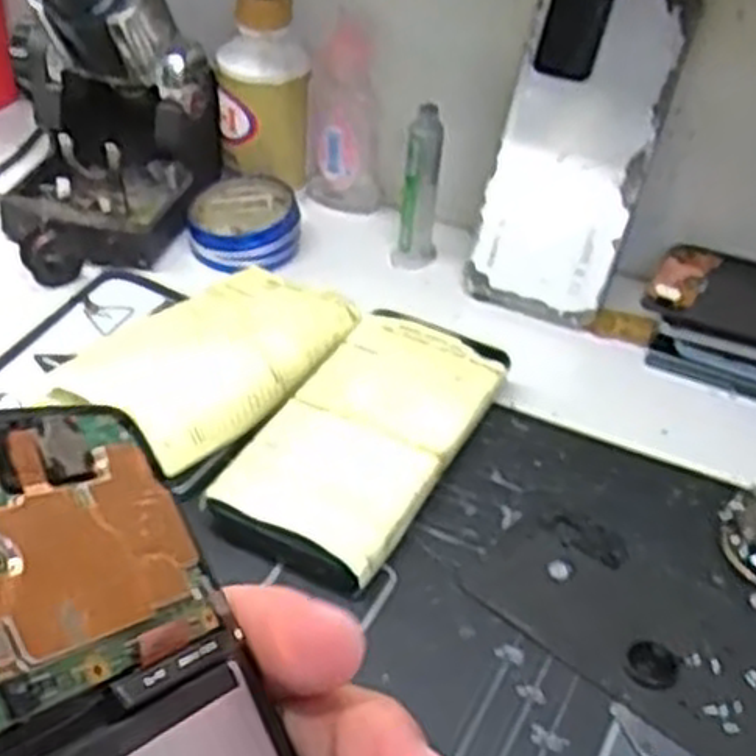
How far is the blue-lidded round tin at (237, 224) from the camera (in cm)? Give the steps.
Edge pixels: (187, 224), (301, 224)
Physical size ≈ 6.6 cm
Apparent size = 301 - 187 = 114 px
Focal length ≈ 1060 px
Distance = focal length × physical size / apparent size = 1060 × 6.6 / 114 = 61.4 cm
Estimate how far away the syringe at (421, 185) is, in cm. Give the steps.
Edge pixels: (433, 103), (411, 269)
Physical size ≈ 9.1 cm
Apparent size = √((433 - 411)² + (269 - 103)²) = 167 px
Distance = focal length × physical size / apparent size = 1060 × 9.1 / 167 = 57.8 cm
